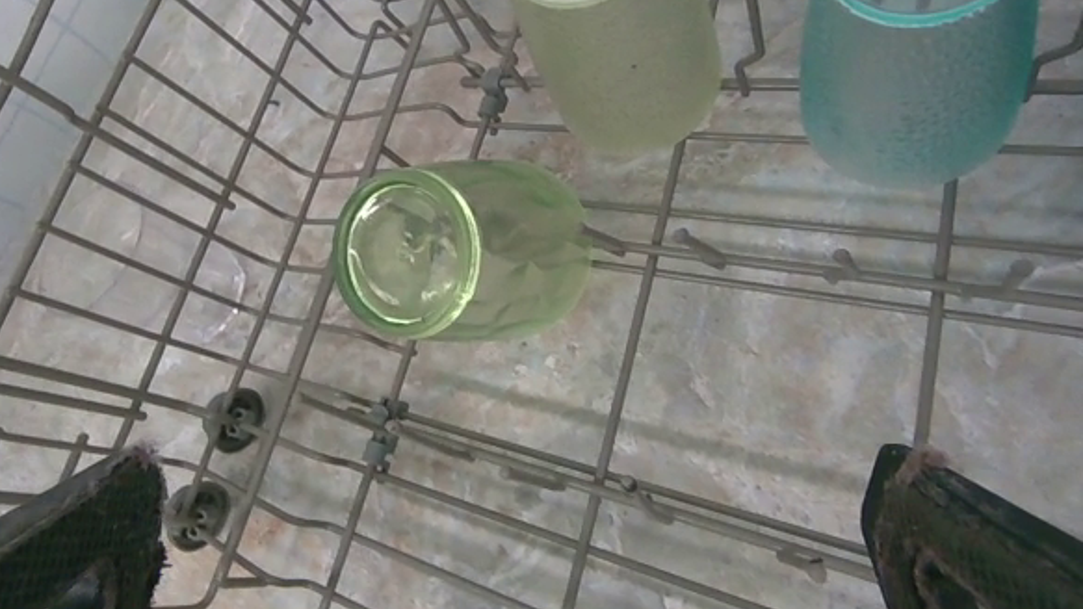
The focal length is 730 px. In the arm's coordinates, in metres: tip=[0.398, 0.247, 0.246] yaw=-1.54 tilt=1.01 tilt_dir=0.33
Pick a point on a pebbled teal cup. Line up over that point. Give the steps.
Pebbled teal cup: at (916, 17)
Going straight down, the gripper lands at: (768, 563)
Offset right in the image ≈ 0.082 m
Offset up in the image ≈ 0.133 m
Image right, in the arm's axes = (cos(yaw), sin(yaw)) = (cos(-1.54), sin(-1.54)) = (0.031, -1.000)
Image up, in the arm's axes = (-sin(yaw), cos(yaw)) = (1.000, 0.031)
Move = offset right · image right + offset up · image up = 0.082 · (0.031, -1.000) + 0.133 · (1.000, 0.031) = (0.136, -0.078) m
Target = tip + move = (0.398, 0.247) + (0.136, -0.078) = (0.534, 0.169) m
Distance to move = √(0.136² + (-0.078)²) = 0.157 m
Already lined up (within 0.02 m)? 0.157 ≥ 0.02, so no
